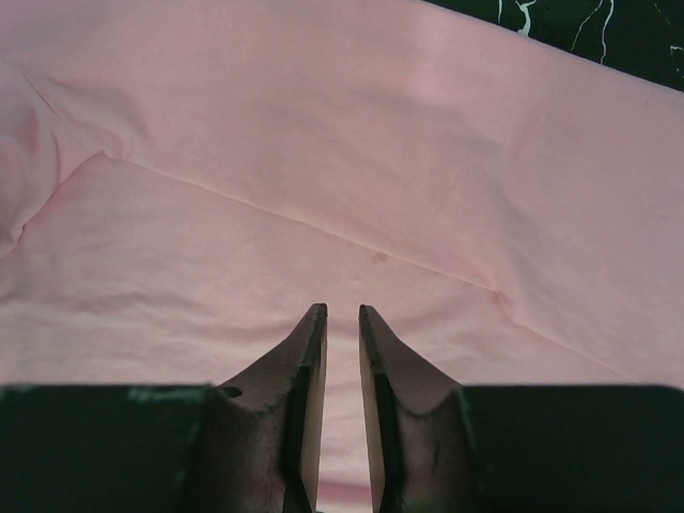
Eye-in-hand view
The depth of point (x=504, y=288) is 9.7 in.
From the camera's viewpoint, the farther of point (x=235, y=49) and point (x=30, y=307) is point (x=30, y=307).
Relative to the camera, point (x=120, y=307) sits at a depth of 10.3 in.
